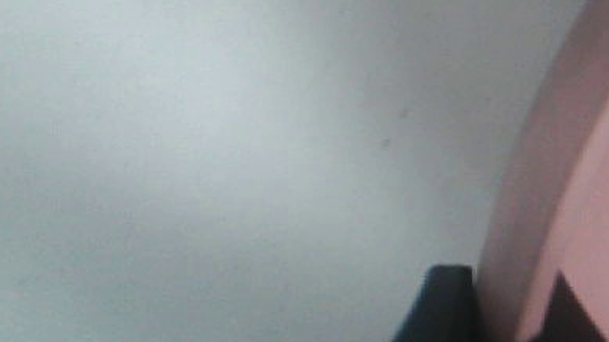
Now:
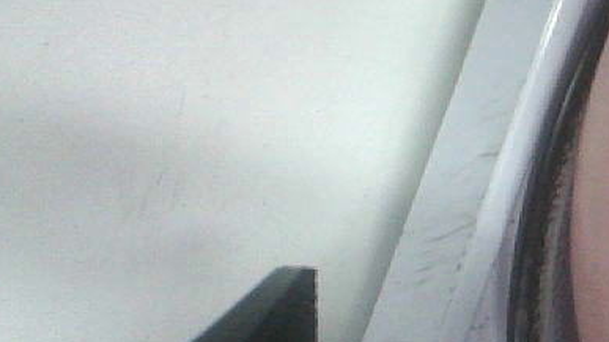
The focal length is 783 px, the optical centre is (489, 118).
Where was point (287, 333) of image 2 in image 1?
on the gripper
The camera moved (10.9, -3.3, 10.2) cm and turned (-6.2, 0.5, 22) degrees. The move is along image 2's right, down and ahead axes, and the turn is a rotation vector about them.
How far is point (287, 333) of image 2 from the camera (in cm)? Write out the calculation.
In image 1: it moves with the camera, so can't triangulate
Estimated depth ~ 10.1 cm
